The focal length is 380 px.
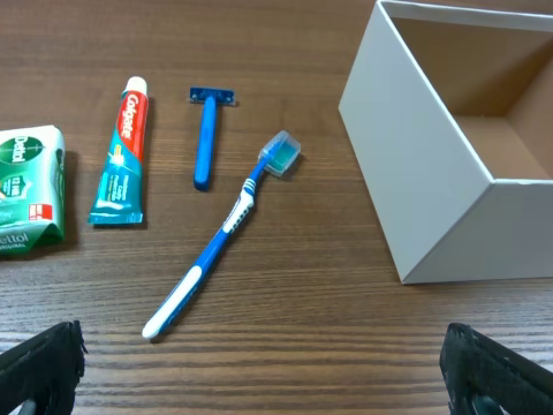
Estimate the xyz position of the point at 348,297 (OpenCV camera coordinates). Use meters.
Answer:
(0.046, 0.058, 0.241)

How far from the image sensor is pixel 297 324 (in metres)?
0.225

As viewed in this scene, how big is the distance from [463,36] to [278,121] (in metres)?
0.171

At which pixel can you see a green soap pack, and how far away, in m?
[8,189], 0.218 m

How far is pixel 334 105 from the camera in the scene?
366 millimetres

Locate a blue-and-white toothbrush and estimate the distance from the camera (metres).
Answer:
(224, 235), 0.243 metres

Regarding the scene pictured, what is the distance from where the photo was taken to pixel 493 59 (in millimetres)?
338

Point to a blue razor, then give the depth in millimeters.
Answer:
(206,131), 297 millimeters

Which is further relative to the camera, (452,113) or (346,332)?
(452,113)

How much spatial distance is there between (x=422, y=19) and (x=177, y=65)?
226 mm

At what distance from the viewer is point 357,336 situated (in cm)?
22.7

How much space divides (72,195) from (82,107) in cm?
9.7

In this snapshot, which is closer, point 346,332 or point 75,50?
point 346,332

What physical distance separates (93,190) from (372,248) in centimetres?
20.2

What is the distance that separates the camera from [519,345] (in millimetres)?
240

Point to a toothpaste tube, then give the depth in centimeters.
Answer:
(120, 150), 26.6 centimeters

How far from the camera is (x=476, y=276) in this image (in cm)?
26.1

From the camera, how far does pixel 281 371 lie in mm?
207

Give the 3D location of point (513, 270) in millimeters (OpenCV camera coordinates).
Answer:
(163, 43, 260)

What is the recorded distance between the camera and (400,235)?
256 mm

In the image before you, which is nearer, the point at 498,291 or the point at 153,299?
the point at 153,299
